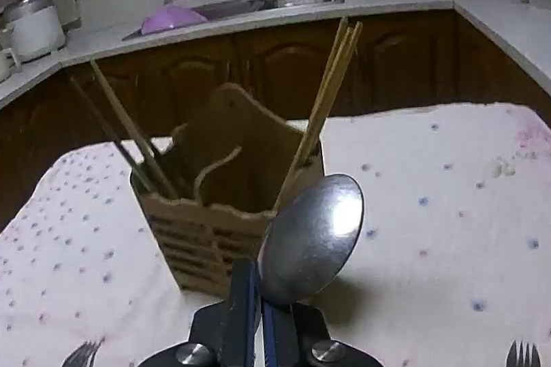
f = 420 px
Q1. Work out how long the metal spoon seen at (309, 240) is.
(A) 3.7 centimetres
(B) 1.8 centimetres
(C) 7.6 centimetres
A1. A

